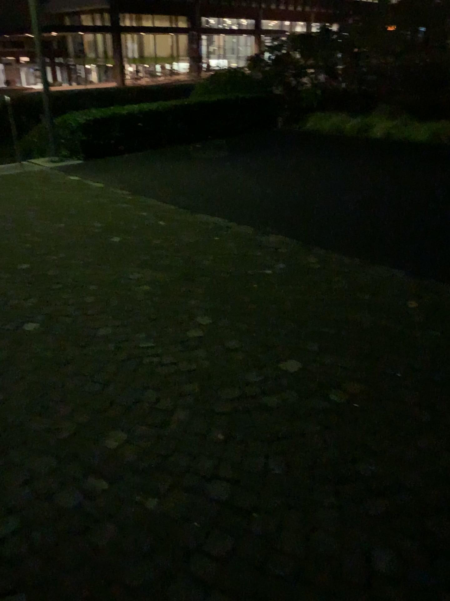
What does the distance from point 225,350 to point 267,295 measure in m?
0.71

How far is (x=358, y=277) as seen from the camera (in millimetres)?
3457

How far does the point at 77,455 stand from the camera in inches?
76.4

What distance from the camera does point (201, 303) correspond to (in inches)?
123

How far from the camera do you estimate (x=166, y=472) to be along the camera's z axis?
187 centimetres

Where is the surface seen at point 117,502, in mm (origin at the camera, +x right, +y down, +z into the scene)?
(-372, 724, 1738)

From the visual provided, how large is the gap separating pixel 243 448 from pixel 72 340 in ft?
4.09

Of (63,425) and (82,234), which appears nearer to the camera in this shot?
(63,425)

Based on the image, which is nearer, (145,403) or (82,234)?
(145,403)

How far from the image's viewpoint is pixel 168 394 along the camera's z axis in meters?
2.29

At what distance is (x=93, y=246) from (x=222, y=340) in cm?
191

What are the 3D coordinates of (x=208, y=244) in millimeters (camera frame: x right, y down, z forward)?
(-128, -411, 4137)

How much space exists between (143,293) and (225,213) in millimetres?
1907

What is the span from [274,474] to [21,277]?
2.53m

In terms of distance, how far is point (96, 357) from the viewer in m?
2.58

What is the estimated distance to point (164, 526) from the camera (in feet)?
5.42

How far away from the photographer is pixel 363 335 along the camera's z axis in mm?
2725

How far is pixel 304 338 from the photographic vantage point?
8.91 feet

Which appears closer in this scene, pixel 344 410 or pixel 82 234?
pixel 344 410

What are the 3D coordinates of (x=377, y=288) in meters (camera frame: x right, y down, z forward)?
(1.01, -0.03, 3.28)

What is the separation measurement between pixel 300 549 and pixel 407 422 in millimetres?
774
